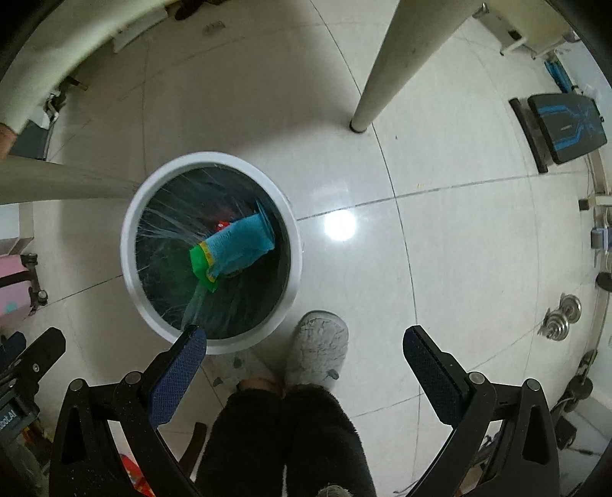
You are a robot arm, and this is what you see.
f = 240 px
The distance of the bin at [130, 244] from the point at [495, 221] is about 80.8 centimeters.
The estimated depth of the bin at [130, 244] from the camera is 24.8 centimeters.
The range from the camera to the point at [495, 221] is 49.5 centimeters.
Relative to the camera, the point at [380, 235] sits at a depth of 49.4 centimeters.
